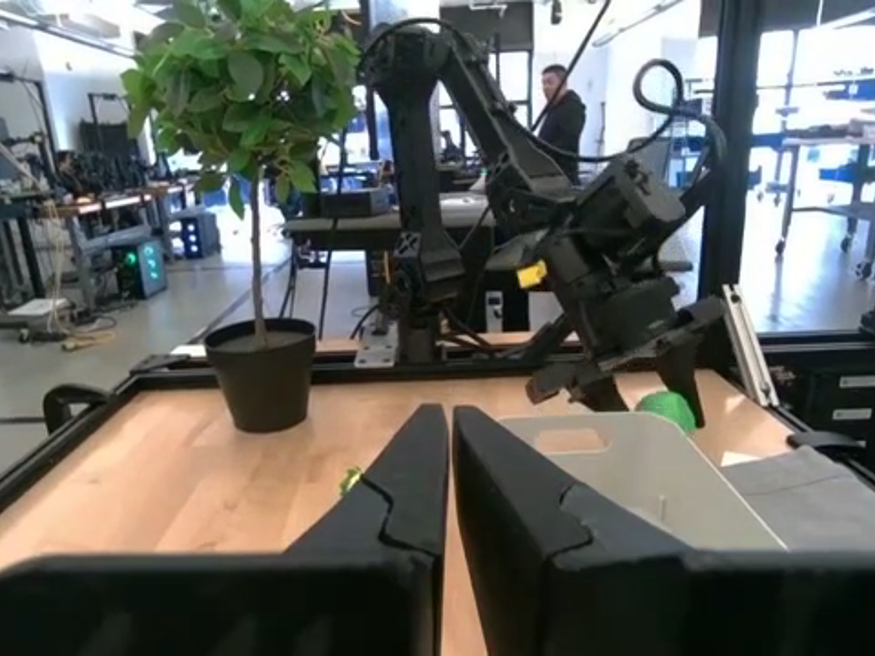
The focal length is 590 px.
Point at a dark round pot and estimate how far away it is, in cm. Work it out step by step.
Pixel: (261, 374)
Opposite edges: (217, 375), (310, 375)
Span in pixels = 310 - 217 = 93 px
True span ≈ 9.5 cm
Distance from the camera = focal length × true span / span in pixels = 590 × 9.5 / 93 = 60.3 cm
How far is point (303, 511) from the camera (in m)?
0.49
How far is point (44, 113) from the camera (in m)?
4.67
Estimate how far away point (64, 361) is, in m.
3.49
